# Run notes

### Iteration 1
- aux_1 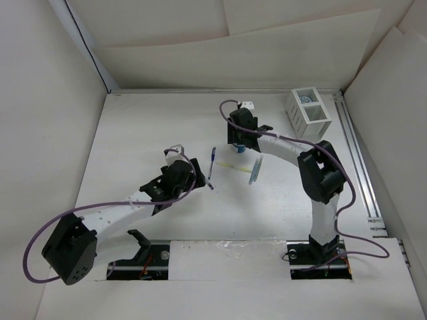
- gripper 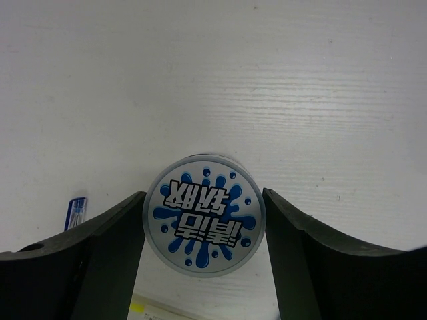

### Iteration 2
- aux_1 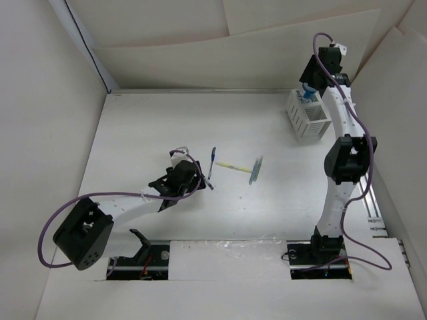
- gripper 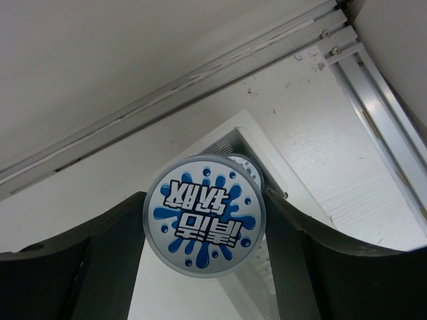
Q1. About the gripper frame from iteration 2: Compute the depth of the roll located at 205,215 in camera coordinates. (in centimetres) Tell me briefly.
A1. The depth of the roll located at 205,215 is 13.3 centimetres.

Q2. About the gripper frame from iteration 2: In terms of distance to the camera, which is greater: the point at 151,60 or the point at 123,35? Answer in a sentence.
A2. Depth comparison of the point at 151,60 and the point at 123,35: the farther is the point at 151,60.

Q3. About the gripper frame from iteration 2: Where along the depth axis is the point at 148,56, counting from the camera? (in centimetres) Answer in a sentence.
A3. The estimated depth of the point at 148,56 from the camera is 30.9 centimetres.

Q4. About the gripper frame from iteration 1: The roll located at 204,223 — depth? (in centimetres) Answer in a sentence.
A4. The roll located at 204,223 lies at roughly 13.1 centimetres from the camera.

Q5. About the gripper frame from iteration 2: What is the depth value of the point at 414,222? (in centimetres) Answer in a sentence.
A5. The photo places the point at 414,222 at a depth of 31.6 centimetres.

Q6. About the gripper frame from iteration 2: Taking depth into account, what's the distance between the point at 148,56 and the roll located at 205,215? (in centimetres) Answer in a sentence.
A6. The point at 148,56 and the roll located at 205,215 sit about 24.4 centimetres from each other.

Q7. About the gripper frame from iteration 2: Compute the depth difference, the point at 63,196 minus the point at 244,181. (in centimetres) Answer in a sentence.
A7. How much farther the point at 63,196 is than the point at 244,181 from the camera: 26.4 centimetres.

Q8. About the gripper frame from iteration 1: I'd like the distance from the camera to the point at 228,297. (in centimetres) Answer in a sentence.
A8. The point at 228,297 appears at a camera distance of 20.7 centimetres.

